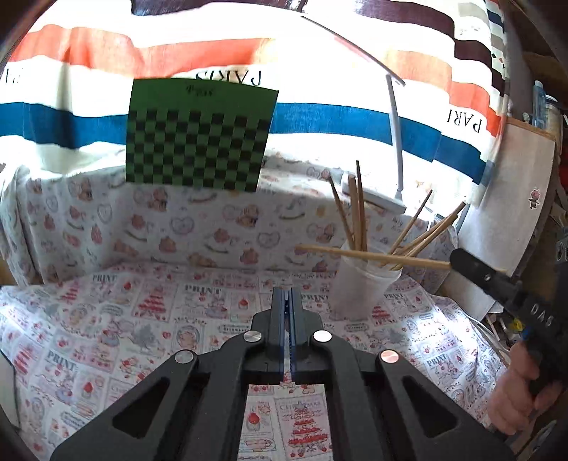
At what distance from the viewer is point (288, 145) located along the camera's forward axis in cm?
38.2

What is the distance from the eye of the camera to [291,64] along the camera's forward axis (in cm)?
30.8

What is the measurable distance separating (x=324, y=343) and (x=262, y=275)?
0.953 feet

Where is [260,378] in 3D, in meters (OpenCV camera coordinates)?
(-0.008, 0.050, 0.065)

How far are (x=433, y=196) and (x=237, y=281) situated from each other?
1.892ft

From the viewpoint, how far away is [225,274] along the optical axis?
33.6 cm

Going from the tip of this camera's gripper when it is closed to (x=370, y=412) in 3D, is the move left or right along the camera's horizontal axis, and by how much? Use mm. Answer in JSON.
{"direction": "right", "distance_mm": 23}

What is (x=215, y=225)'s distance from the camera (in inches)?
11.99

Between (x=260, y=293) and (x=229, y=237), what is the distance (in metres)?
0.10

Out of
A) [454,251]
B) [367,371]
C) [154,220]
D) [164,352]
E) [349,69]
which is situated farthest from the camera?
[349,69]

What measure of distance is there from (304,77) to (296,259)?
33.4cm

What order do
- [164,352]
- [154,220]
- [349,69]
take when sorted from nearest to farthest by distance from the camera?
[164,352], [154,220], [349,69]

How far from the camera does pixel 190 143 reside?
8.50 inches

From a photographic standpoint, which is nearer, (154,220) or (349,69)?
(154,220)

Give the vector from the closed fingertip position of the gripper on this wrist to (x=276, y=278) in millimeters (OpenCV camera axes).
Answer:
(-10, 34, 230)

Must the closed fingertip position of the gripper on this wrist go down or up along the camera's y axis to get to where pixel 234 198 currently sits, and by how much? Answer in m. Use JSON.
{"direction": "up", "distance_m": 0.088}

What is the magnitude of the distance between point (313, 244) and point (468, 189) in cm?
35.2

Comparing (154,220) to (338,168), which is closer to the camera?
(154,220)

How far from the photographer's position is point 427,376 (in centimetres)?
21.7

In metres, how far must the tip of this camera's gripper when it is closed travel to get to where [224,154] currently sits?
0.18

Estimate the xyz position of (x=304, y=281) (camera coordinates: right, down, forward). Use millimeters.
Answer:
(38, 77, 372)

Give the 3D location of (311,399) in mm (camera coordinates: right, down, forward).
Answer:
(31, 175, 185)

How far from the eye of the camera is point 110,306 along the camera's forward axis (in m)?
0.21

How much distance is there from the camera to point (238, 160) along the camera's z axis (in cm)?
24.2

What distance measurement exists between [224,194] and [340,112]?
273 mm

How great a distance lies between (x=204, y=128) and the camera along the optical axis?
21.1 centimetres

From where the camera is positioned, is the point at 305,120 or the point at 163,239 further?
the point at 305,120
